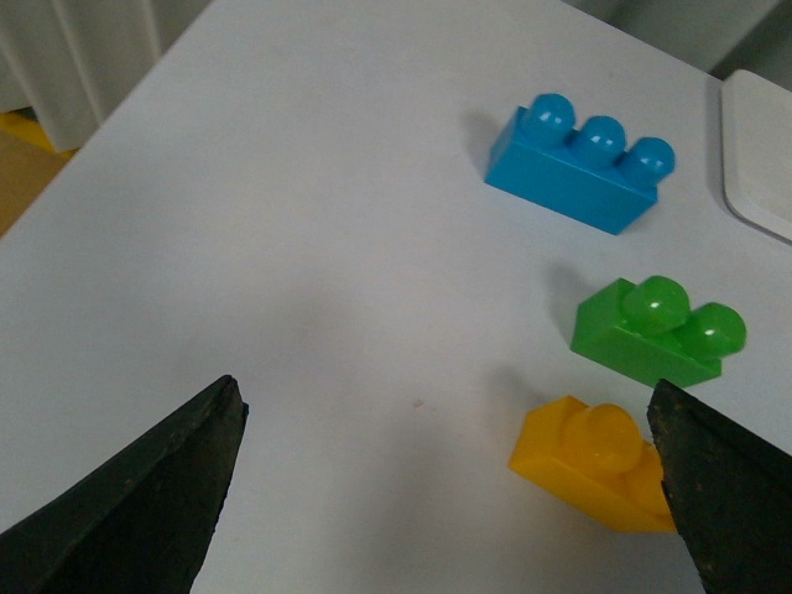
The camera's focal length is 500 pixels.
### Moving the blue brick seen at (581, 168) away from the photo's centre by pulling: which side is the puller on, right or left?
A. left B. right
B.

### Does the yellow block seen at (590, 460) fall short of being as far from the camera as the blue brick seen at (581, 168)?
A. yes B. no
A.

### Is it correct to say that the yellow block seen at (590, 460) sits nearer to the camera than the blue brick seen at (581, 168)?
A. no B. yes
B.

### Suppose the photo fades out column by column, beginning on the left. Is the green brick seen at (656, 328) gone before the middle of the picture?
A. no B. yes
A.

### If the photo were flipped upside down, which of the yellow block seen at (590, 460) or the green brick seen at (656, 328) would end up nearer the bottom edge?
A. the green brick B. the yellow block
A.

